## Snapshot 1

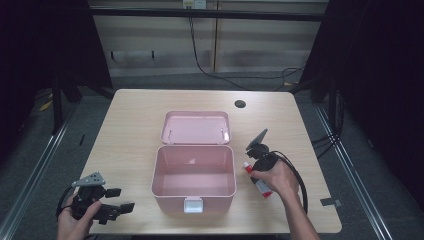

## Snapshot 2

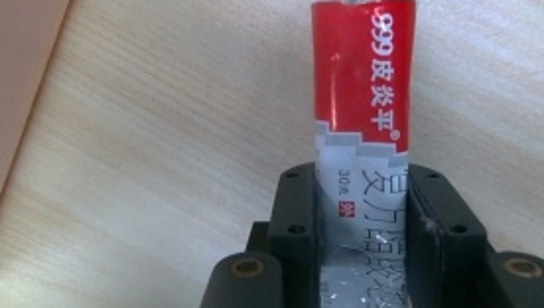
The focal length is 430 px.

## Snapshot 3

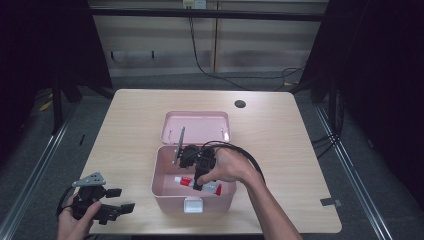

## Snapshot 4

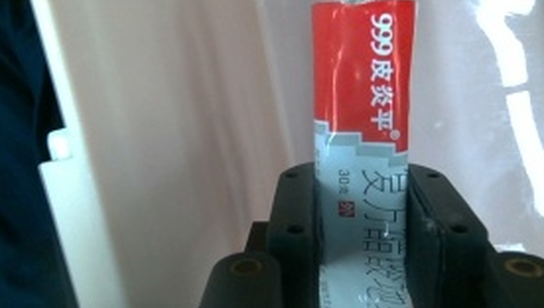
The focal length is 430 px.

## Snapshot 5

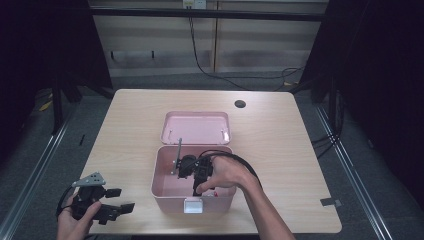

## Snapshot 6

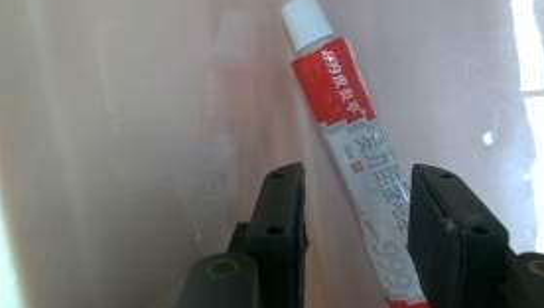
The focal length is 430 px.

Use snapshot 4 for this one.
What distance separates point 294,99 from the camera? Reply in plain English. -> Its depth is about 197 mm.
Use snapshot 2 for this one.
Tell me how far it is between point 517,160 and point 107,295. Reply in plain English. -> Roughly 128 mm.
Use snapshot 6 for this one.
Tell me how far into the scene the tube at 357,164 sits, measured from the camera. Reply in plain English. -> It's roughly 149 mm from the lens.
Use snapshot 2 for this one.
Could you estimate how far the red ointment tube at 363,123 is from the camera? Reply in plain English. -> Around 81 mm.
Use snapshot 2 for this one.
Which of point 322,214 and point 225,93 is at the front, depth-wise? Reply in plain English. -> The closer one is point 322,214.
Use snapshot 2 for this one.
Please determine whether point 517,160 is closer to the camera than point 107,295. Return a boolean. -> True
